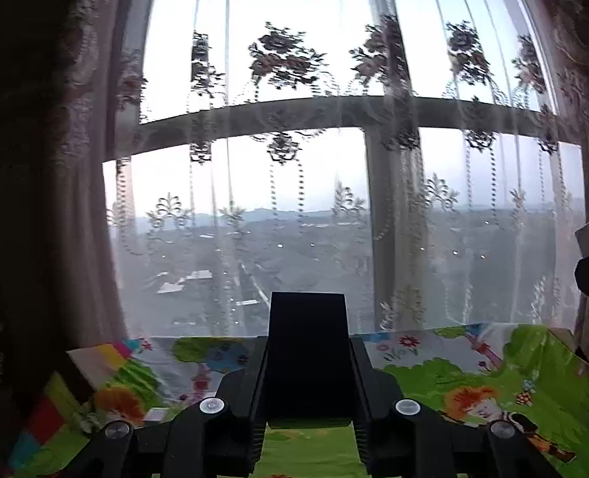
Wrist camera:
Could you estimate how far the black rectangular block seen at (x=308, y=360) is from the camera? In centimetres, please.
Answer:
The camera is 10.4 cm from the black rectangular block seen at (x=308, y=360).
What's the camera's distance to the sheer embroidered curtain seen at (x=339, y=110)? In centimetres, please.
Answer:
About 65.9 cm.
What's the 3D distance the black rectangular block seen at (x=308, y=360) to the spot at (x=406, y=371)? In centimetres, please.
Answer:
Straight line: 56.1 cm.
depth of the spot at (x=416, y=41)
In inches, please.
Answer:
I'd say 25.2 in.
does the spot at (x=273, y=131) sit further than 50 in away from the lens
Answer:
Nope.
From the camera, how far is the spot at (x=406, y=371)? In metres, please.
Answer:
I'd estimate 0.571 m.
